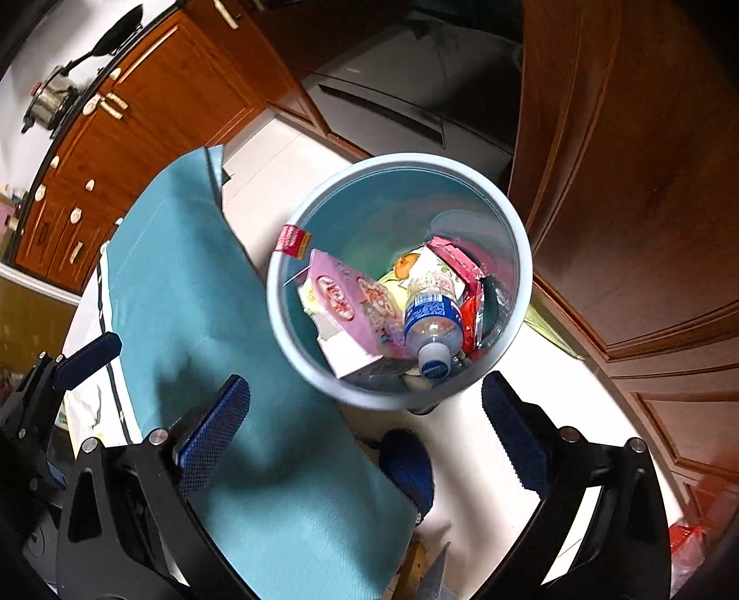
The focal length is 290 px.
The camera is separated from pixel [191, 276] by 23.2 cm.
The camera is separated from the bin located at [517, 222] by 20.0 cm.
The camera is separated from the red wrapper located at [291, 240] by 27.4 cm.
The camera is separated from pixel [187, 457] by 5.7 cm.
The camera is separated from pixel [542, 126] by 19.3 cm.
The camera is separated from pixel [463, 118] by 28.9 cm.
